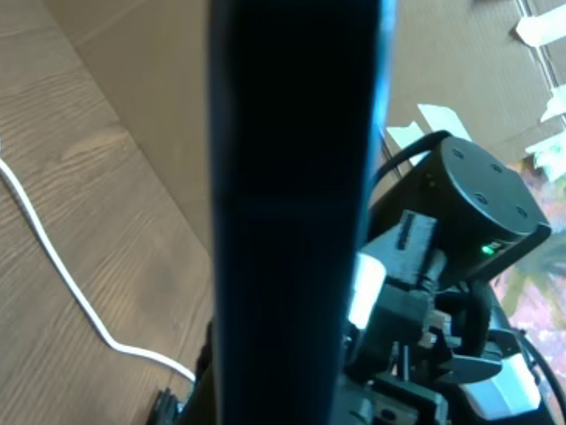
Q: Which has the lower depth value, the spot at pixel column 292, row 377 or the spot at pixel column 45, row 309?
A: The spot at pixel column 292, row 377
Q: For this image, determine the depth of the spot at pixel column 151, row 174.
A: Approx. 1020 mm
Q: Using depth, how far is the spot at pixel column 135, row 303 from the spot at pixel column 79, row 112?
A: Approx. 358 mm
